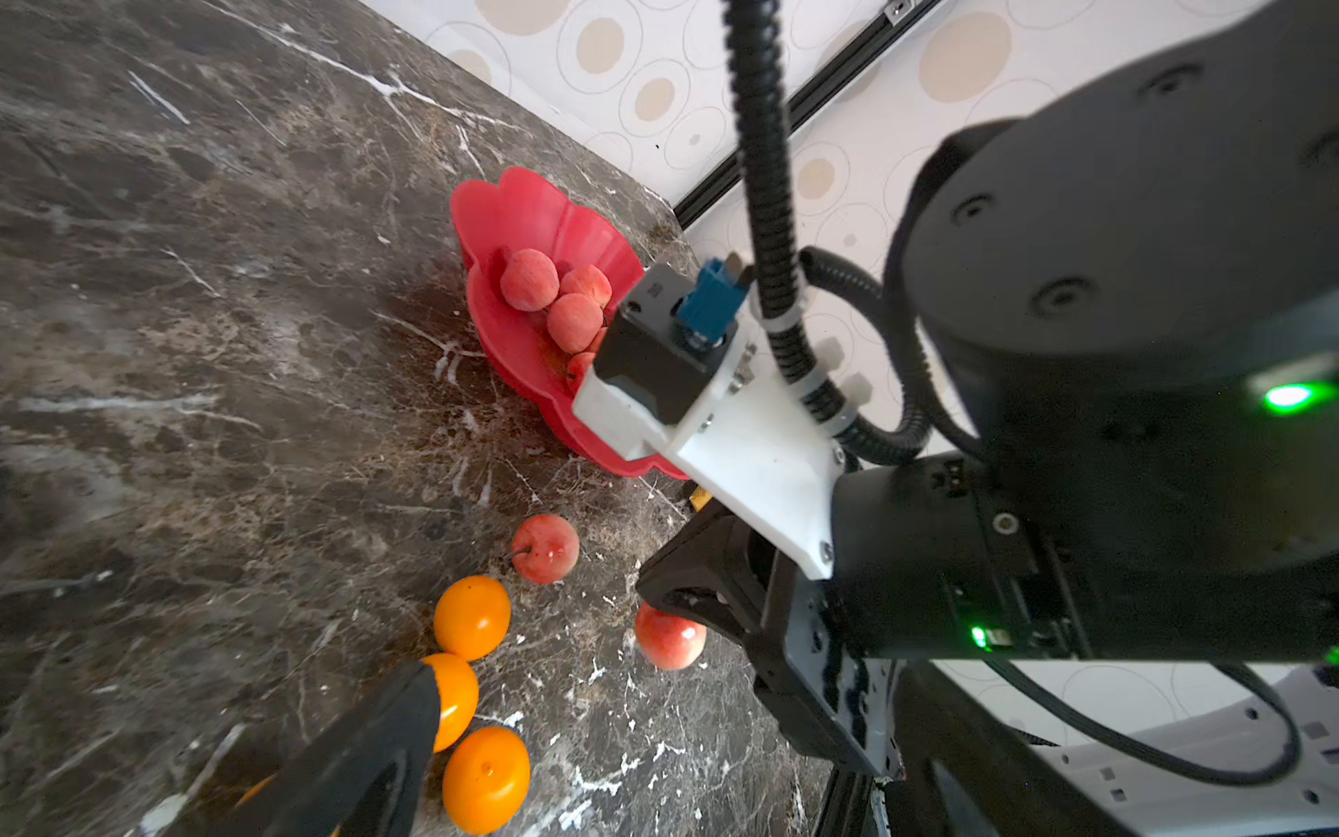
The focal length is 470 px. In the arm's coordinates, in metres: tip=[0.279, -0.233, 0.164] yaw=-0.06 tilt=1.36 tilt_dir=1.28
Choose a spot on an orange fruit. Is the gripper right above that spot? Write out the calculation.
Orange fruit: pixel (471, 617)
Where the gripper would land: (343, 788)
Gap right in the picture ≈ 0.016 m
Gap up in the picture ≈ 0.055 m
Picture right, in the arm's axes = (cos(yaw), sin(yaw)) = (cos(-0.06), sin(-0.06)) = (0.998, -0.060)
Picture up, in the arm's axes = (-sin(yaw), cos(yaw)) = (0.060, 0.998)
Move = gap right × picture right + gap up × picture up = 0.016 × (0.998, -0.060) + 0.055 × (0.060, 0.998) = (0.019, 0.054) m
Goal = tip + move = (0.279, -0.233) + (0.019, 0.054) = (0.298, -0.179) m
Length of the move = √(0.019² + 0.054²) = 0.057 m
Lined up (within 0.02 m)? 0.057 ≥ 0.02, so no
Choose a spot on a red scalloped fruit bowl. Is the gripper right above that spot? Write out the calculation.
Red scalloped fruit bowl: pixel (509, 216)
Where the gripper would land: (343, 788)
Gap right in the picture ≈ -0.047 m (as if seen from straight overhead; perspective puts the point's pixel right of the landing spot)
Gap up in the picture ≈ 0.315 m
Picture right, in the arm's axes = (cos(yaw), sin(yaw)) = (cos(-0.06), sin(-0.06)) = (0.998, -0.060)
Picture up, in the arm's axes = (-sin(yaw), cos(yaw)) = (0.060, 0.998)
Move = gap right × picture right + gap up × picture up = -0.047 × (0.998, -0.060) + 0.315 × (0.060, 0.998) = (-0.028, 0.317) m
Goal = tip + move = (0.279, -0.233) + (-0.028, 0.317) = (0.251, 0.084) m
Length of the move = √((-0.028)² + 0.317²) = 0.318 m
Lined up (within 0.02 m)? 0.318 ≥ 0.02, so no
